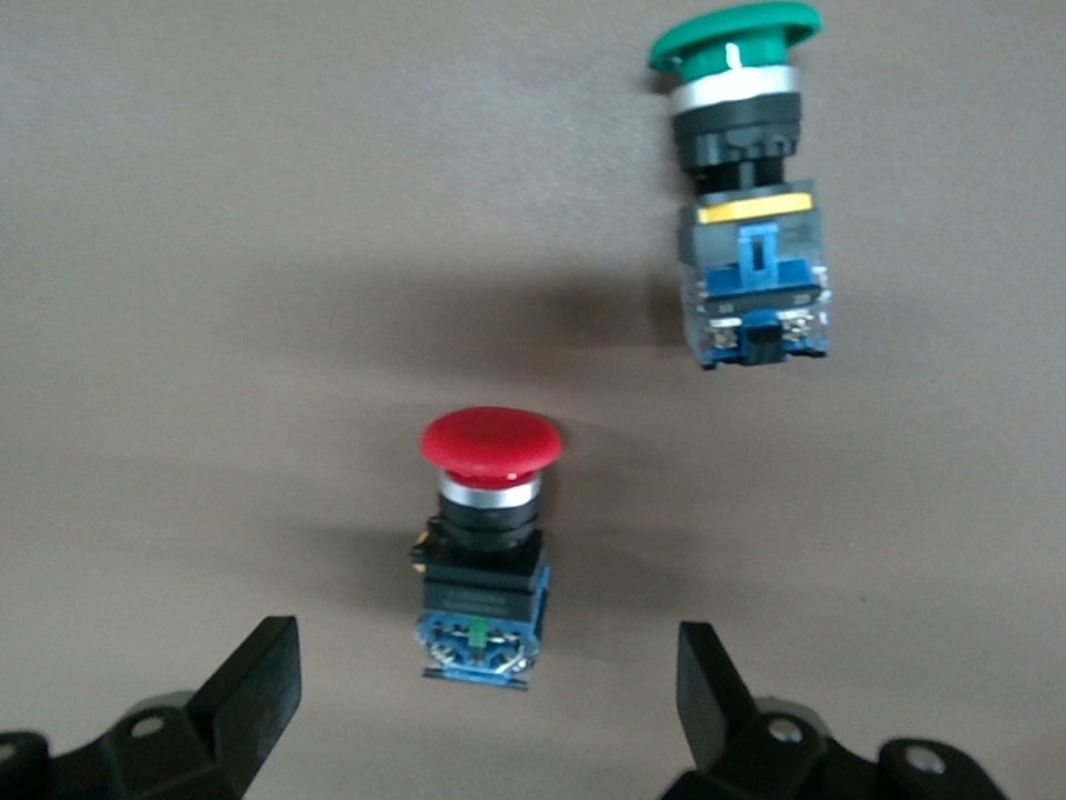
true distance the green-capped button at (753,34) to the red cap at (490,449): 0.114 meters
